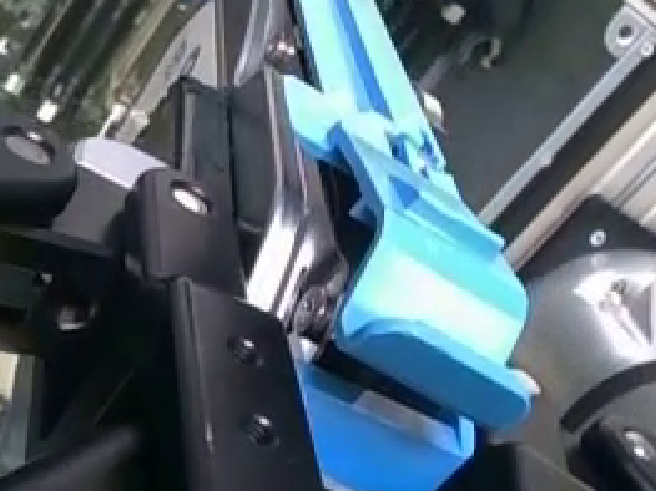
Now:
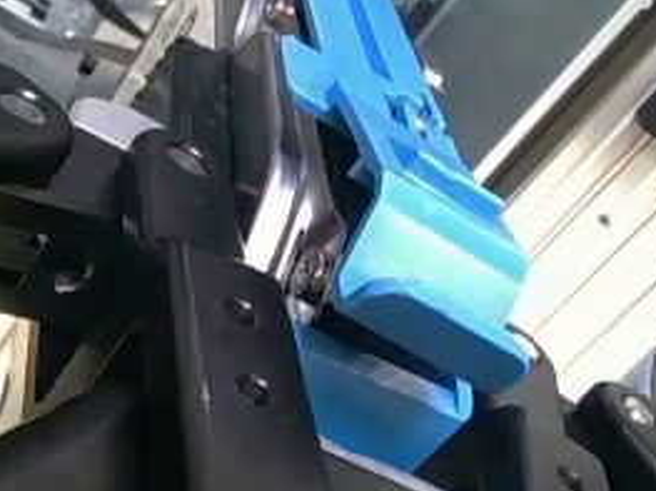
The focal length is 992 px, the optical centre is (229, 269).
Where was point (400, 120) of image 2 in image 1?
moved
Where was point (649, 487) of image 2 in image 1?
on the gripper
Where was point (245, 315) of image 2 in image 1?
on the gripper
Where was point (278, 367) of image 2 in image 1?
on the gripper
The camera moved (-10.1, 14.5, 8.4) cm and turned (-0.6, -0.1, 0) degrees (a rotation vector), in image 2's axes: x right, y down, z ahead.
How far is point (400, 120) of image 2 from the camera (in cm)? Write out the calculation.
In image 1: it moved, so can't triangulate
Depth by eye ≈ 14.2 cm
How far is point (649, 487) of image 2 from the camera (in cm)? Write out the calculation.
In image 1: it moves with the camera, so can't triangulate
Depth by eye ≈ 11.9 cm
